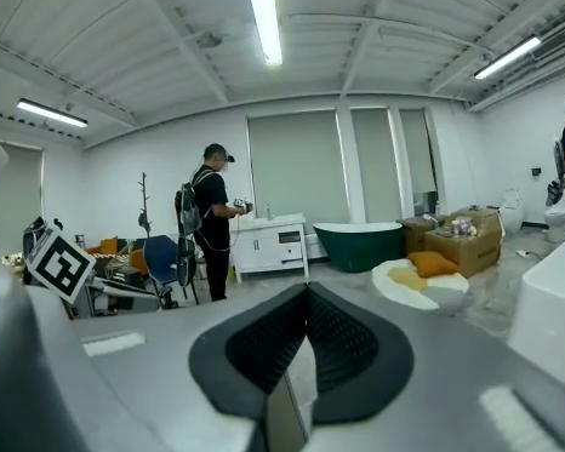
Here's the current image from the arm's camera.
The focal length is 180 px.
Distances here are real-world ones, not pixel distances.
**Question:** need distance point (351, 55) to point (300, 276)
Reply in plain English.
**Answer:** In the real scene, point (351, 55) and point (300, 276) are separated by 3.02 m, point to point.

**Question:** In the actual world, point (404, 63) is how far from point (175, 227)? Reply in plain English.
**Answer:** Between point (404, 63) and point (175, 227), the distance is 4.44 m.

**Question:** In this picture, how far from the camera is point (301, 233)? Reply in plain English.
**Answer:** In camera coordinates, point (301, 233) has a depth of 2.38 m.

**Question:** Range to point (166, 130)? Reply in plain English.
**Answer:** The estimated depth of point (166, 130) from the camera is 2.79 m.

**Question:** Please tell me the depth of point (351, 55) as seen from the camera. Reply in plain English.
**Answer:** The distance from the camera to point (351, 55) is 1.60 m.

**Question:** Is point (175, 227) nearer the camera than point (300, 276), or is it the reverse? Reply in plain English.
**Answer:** Looking at point (175, 227) and point (300, 276), what sits nearer the lens is point (300, 276).

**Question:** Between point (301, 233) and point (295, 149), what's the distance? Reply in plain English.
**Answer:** In the real scene, point (301, 233) and point (295, 149) are separated by 1.40 m, point to point.

